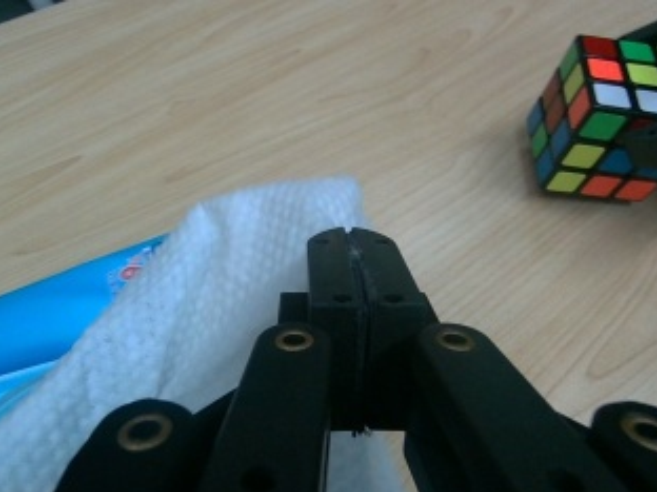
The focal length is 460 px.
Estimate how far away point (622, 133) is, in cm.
20.9
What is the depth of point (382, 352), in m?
0.080
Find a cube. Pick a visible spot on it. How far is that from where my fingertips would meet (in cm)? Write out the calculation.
Where the fingertips would meet: pixel (344, 282), depth ~ 11.4 cm
Cube: pixel (626, 83), depth ~ 21.0 cm
Ahead = object depth - fingertip depth = 21.0 - 11.4 = 9.6 cm
Right of the fingertips ~ 13.9 cm
Down from the fingertips ~ -8.6 cm
Total distance = sqrt(ahead**2 + right**2 + down**2) = sqrt(9.6**2 + 13.9**2 + (-8.6)**2) = 19.0 cm
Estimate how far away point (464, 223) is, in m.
0.252
